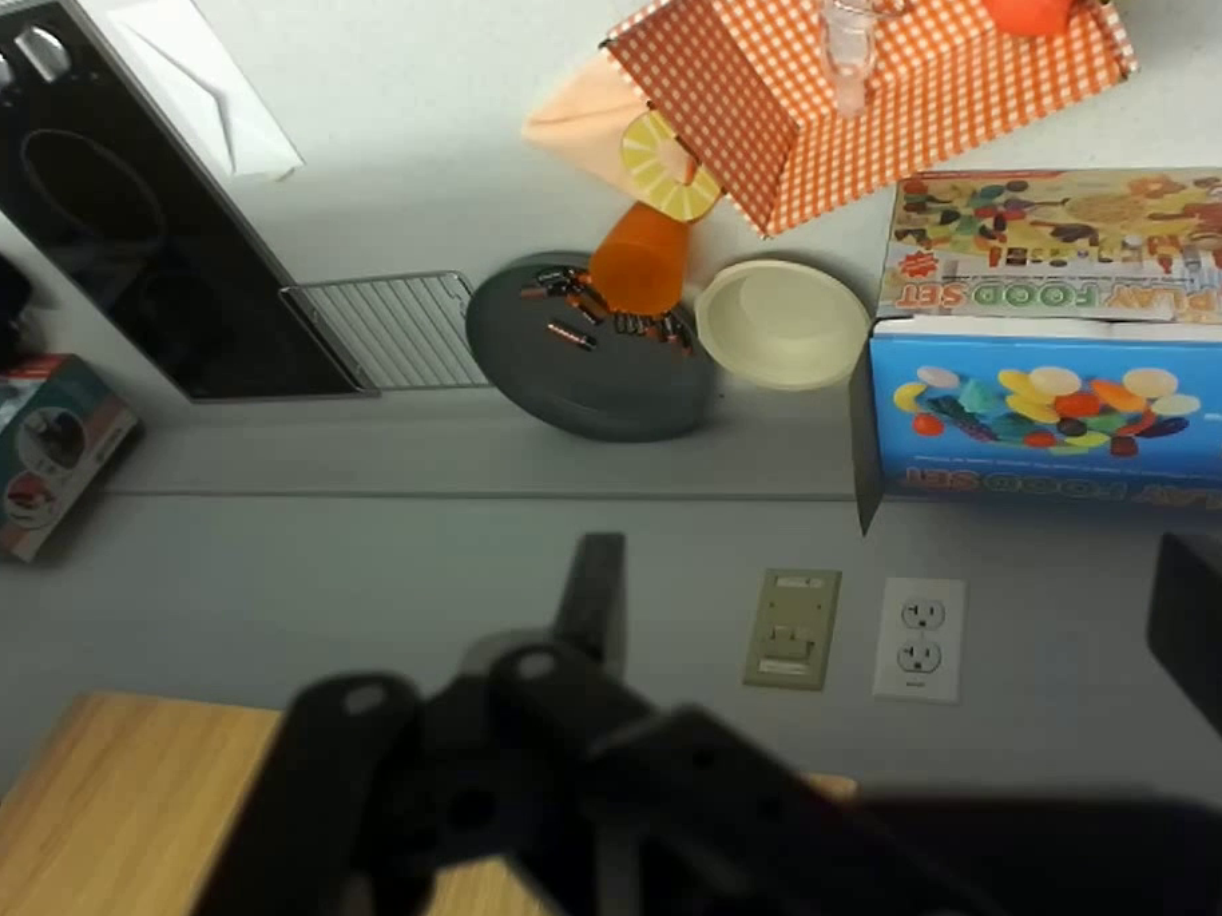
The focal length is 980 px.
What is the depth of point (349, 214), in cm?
96.3
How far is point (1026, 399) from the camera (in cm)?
65.6
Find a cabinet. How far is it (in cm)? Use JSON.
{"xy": [159, 774], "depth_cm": 49.8}
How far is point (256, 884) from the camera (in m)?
0.083
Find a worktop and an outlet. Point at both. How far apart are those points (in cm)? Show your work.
Worktop: at (412, 118), depth ≈ 85.1 cm
Outlet: at (920, 639), depth ≈ 82.2 cm
Offset across the image ≈ 62.3 cm
Depth offset = 85.1 - 82.2 = 2.9 cm
Straight-line distance = sqrt(offset across the image^2 + depth offset^2) = sqrt(62.3^2 + 2.9^2) = 62.4 cm
